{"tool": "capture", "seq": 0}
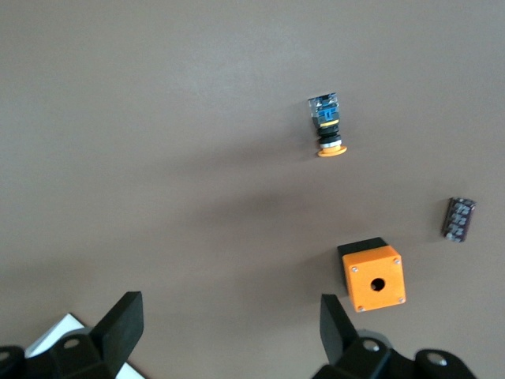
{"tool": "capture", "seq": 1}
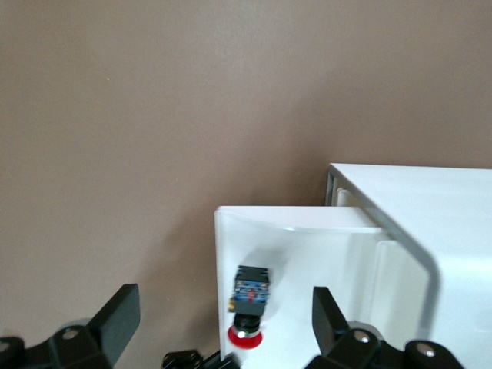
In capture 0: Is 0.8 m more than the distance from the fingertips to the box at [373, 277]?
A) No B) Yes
B
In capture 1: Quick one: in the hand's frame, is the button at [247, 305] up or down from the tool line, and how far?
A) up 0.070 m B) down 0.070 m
B
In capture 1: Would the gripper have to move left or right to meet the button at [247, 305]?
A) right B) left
A
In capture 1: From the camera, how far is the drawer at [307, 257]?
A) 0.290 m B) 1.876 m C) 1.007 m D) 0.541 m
A
